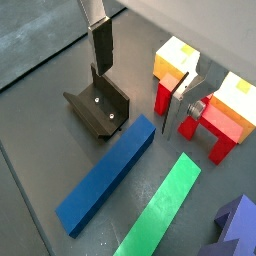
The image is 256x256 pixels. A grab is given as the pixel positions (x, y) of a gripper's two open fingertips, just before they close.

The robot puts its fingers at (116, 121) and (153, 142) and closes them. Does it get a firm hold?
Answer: No

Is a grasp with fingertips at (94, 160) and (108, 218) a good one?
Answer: Yes

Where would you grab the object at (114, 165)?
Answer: [[105, 149], [125, 195]]

